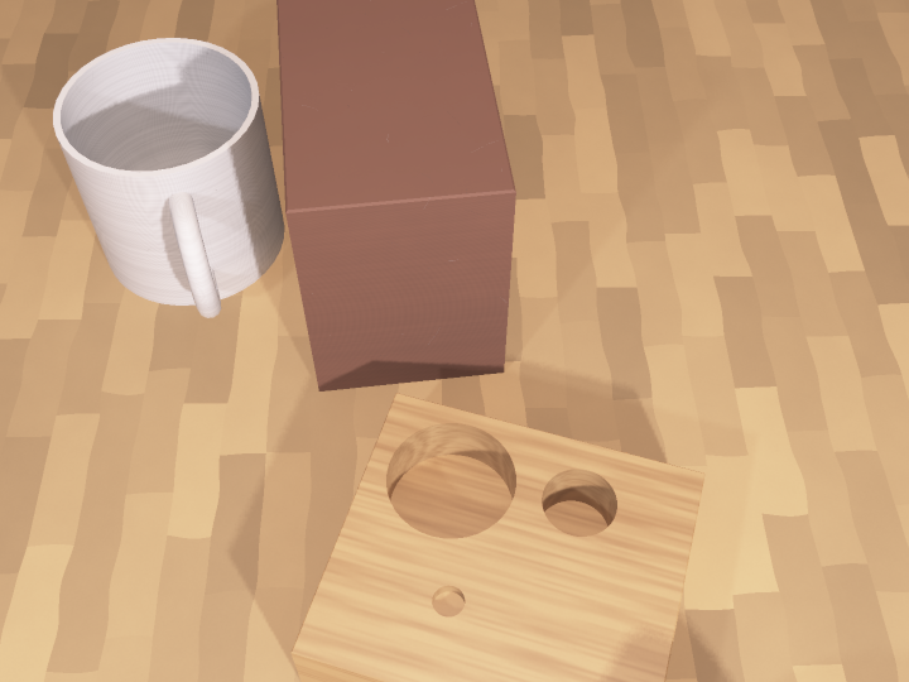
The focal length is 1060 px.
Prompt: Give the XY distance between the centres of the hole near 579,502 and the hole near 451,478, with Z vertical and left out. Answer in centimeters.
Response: 5

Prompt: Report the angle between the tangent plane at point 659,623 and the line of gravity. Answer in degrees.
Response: 90

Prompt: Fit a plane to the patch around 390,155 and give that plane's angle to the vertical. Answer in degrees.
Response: 90

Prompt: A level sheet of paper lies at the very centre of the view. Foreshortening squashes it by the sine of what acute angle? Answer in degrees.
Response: 54

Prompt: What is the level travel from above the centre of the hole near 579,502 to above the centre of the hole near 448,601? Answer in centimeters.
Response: 6

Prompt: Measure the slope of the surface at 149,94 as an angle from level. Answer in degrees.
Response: 90

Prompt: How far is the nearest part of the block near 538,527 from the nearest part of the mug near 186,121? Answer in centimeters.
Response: 9

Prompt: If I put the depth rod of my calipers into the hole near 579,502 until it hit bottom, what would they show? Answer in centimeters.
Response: 3

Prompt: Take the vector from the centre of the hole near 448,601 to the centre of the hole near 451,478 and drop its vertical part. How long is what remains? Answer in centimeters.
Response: 5

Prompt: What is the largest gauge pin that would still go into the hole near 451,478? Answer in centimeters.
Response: 5

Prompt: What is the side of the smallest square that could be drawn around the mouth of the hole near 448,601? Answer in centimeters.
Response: 1

